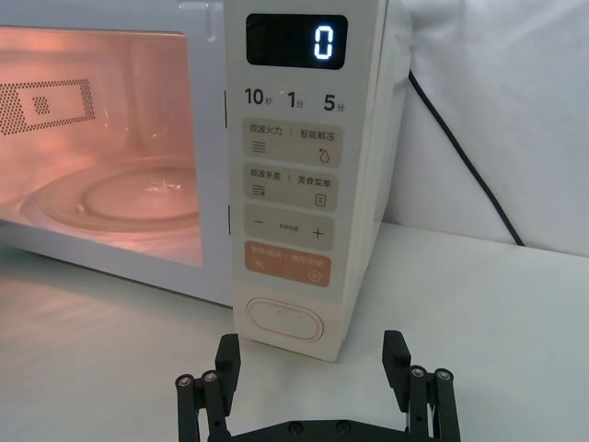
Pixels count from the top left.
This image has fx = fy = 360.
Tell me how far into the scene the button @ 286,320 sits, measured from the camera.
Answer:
25.8 cm
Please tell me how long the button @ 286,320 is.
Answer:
5.9 cm
